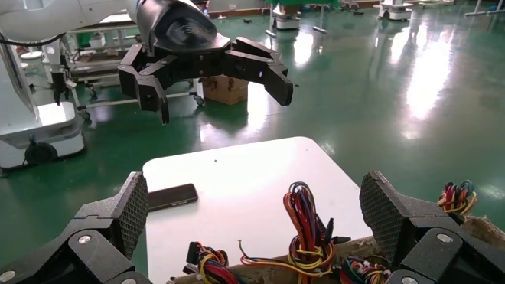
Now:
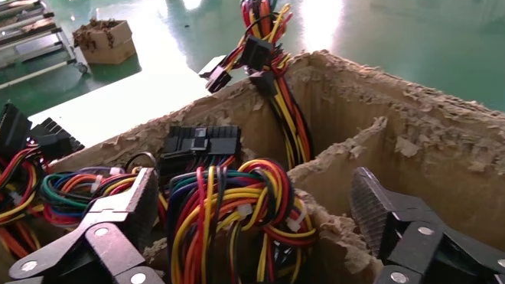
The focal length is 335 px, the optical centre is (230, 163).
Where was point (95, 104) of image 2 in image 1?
[243, 158]
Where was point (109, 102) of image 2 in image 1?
[254, 160]
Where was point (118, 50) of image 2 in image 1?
[234, 94]
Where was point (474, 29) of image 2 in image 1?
out of view
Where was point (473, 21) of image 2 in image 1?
out of view
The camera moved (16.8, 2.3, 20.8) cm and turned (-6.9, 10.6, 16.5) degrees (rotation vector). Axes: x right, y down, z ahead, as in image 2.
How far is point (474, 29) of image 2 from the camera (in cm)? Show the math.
In image 1: out of view, so can't triangulate
Depth ≈ 255.6 cm
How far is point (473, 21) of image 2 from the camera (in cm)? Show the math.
In image 1: out of view, so can't triangulate
Depth ≈ 264.7 cm
